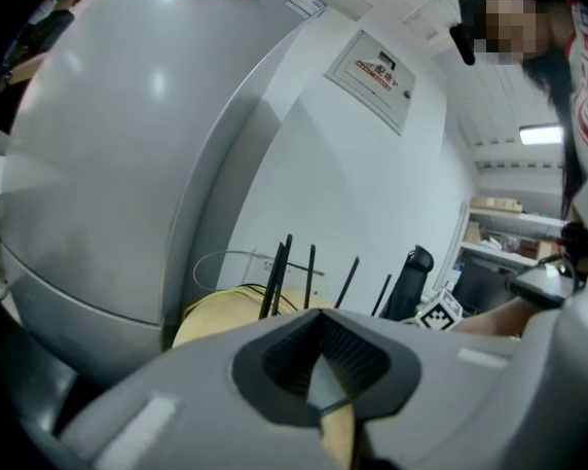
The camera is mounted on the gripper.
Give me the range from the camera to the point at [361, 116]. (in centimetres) Approximately 52.5 centimetres
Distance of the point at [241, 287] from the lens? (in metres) Approximately 0.449 metres
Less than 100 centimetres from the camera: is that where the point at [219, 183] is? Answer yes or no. Yes
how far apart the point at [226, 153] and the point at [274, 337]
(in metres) Approximately 0.724 metres
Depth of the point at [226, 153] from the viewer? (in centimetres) Approximately 60.3 centimetres
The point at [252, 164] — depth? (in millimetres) Approximately 656 millimetres
